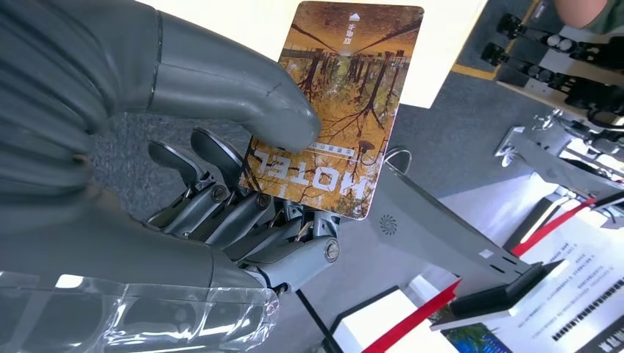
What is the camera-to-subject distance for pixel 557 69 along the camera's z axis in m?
1.778

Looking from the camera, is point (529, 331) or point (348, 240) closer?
point (348, 240)

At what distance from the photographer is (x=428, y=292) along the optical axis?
4.099 metres

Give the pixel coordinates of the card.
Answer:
(341,107)

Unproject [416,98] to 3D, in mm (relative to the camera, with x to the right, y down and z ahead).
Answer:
(171, -135, 519)

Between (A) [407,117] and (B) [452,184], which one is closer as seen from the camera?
(A) [407,117]

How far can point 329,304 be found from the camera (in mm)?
2975

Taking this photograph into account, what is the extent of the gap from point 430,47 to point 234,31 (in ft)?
0.994

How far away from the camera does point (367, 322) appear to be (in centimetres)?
327.6

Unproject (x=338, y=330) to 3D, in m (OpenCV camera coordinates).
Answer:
(0.271, 1.558, 3.276)

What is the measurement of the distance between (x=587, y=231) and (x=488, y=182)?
351.2 cm

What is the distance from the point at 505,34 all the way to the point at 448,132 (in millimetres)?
722

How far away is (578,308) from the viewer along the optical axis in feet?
18.578

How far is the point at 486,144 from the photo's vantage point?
287.9 centimetres

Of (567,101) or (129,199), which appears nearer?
(129,199)

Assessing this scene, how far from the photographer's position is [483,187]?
11.771 ft

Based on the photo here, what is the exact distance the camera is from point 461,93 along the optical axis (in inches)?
83.12

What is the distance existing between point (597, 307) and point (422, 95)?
727.2 centimetres
